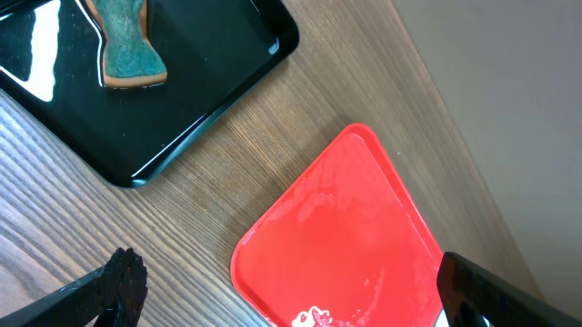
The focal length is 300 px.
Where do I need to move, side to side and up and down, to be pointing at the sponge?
left 144 millimeters; up 34 millimeters

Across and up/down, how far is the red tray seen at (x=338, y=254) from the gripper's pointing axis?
right 70 millimeters; down 240 millimeters

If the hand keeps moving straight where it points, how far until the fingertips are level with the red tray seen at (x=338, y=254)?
262 millimeters

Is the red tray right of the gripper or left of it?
right

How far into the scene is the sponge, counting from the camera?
268 millimeters

